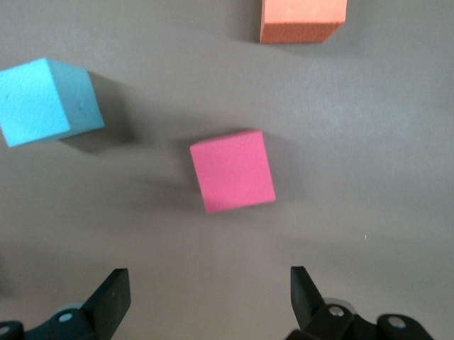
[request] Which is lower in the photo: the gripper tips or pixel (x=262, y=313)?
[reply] In the photo, pixel (x=262, y=313) appears lower than the gripper tips.
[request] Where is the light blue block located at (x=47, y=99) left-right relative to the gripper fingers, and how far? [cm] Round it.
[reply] Probably 14 centimeters left.
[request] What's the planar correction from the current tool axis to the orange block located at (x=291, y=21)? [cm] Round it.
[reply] The gripper should go 6 centimeters right and 17 centimeters up.
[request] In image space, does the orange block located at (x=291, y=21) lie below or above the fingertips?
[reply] In the picture, the orange block located at (x=291, y=21) is above the fingertips.
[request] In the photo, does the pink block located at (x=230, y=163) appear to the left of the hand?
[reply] no
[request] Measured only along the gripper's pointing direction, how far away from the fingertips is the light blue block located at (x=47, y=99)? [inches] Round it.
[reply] About 3 inches, forward only.
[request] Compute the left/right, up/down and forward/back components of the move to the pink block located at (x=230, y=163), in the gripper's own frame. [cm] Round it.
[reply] Using the gripper's own axes, the move from the fingertips to the pink block located at (x=230, y=163) is 1 centimeter right, 6 centimeters up and 7 centimeters forward.
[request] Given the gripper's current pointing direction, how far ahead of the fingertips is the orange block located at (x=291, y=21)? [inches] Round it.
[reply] That'd be 2 inches.
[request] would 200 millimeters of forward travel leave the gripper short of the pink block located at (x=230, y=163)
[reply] no
